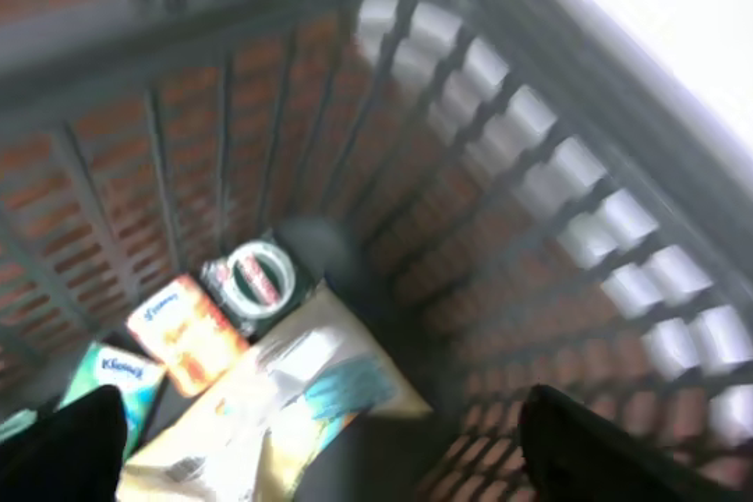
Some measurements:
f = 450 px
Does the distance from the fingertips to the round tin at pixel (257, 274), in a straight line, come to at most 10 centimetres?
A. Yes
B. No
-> B.
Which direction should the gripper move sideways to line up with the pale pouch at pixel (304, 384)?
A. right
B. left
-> B.
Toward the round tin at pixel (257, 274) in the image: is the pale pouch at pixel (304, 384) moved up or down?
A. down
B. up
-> B.
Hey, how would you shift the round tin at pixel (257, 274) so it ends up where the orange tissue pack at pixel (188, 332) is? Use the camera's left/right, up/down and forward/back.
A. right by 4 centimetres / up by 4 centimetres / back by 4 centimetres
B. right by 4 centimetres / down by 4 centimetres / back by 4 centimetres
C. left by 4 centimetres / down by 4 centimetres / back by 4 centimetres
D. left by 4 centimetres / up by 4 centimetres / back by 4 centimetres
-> C.
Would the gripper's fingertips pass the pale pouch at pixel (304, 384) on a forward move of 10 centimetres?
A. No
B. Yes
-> A.
